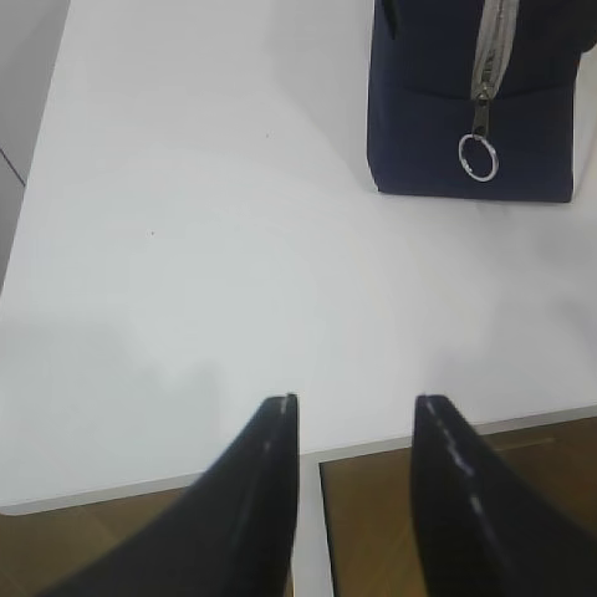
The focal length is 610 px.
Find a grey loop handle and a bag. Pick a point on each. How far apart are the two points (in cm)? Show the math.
Grey loop handle: at (467, 137), depth ≈ 38.1 cm
Bag: at (486, 87), depth ≈ 35.2 cm
Offset across the image ≈ 2.2 cm
Depth offset = 38.1 − 35.2 = 2.9 cm
Straight-line distance = √(offset across the image² + depth offset²) = √(2.2² + 2.9²) = 3.6 cm
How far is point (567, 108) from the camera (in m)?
0.38
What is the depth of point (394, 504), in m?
1.00
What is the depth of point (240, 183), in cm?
44.7
